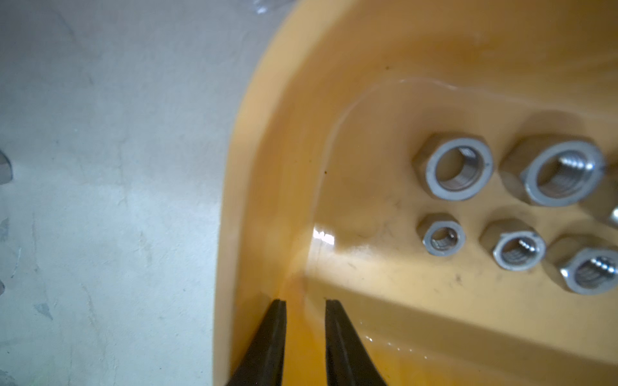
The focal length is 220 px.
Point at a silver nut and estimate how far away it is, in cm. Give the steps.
Position in the image: (455, 188)
Opposite edges: (453, 133), (453, 200)
Apparent size = 200 - 133 = 67 px
Physical size ≈ 2.5 cm
Depth = focal length * physical size / apparent size = 220 * 2.5 / 67 = 8.2 cm
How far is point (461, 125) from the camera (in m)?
0.09
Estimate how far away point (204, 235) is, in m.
0.13
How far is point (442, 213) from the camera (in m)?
0.10
